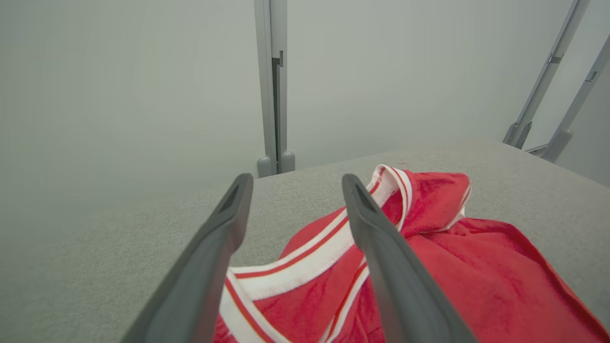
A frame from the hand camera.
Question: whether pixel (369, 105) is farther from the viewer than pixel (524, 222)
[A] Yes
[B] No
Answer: A

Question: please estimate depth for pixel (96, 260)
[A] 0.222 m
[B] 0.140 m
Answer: A

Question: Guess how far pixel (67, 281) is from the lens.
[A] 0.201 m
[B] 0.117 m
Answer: A

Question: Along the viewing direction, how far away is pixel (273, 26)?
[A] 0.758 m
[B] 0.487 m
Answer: B

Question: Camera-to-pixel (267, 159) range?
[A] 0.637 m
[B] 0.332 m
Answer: A

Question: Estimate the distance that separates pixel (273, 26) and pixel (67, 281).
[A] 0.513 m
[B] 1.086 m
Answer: A

